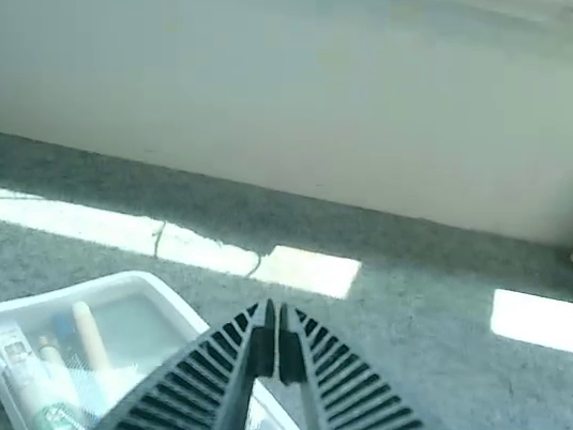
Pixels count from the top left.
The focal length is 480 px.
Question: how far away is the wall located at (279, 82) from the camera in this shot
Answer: 0.50m

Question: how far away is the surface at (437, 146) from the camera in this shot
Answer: 0.51m

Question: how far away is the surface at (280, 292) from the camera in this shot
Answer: 0.42m

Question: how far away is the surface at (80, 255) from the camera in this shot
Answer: 0.42m

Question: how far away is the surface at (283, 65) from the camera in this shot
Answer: 0.49m

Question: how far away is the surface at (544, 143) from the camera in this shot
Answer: 0.49m

